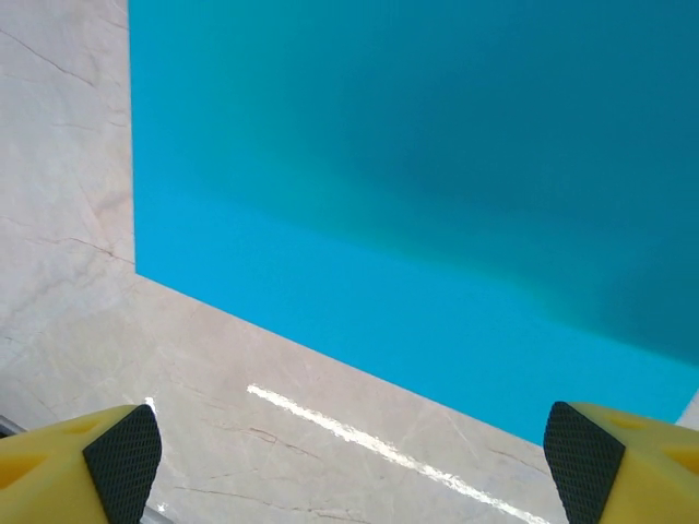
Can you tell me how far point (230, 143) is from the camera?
13.9 cm

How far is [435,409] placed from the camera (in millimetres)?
140

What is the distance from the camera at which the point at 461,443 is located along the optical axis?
0.14m

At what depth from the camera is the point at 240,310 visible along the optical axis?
161 millimetres

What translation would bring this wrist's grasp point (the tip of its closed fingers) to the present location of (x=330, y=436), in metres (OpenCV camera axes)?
(-0.007, 0.031, 0.070)

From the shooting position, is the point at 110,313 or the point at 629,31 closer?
the point at 629,31

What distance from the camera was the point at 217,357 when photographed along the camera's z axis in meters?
0.17

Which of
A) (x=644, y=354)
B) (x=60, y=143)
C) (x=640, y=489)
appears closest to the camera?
(x=640, y=489)

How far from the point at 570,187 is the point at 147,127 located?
0.450 feet

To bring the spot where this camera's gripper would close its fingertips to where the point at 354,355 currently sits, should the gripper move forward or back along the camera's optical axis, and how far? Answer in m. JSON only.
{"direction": "forward", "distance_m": 0.053}

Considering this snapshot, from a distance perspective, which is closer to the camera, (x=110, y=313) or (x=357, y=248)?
(x=357, y=248)

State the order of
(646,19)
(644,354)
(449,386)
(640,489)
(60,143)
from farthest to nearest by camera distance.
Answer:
1. (60,143)
2. (449,386)
3. (644,354)
4. (646,19)
5. (640,489)

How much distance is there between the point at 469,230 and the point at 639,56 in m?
0.05

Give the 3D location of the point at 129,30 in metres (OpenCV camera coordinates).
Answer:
(-0.072, -0.078, 0.142)

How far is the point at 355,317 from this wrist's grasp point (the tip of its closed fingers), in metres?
0.05

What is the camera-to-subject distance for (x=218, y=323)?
0.17m

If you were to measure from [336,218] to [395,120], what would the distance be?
34mm

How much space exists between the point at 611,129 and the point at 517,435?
90 millimetres

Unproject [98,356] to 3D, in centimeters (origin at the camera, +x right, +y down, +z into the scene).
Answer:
(-12.2, 4.6, 21.1)

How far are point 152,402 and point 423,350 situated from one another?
0.466 feet

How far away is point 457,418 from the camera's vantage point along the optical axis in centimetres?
13.7

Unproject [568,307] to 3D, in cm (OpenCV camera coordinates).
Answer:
(5.9, 1.1, 11.2)

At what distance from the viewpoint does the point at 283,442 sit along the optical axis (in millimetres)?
175

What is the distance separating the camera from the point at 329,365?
0.499ft

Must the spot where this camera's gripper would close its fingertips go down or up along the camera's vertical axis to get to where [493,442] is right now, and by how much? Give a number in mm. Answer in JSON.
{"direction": "down", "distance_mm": 22}

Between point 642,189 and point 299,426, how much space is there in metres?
0.14

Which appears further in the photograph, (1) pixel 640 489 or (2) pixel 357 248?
(2) pixel 357 248
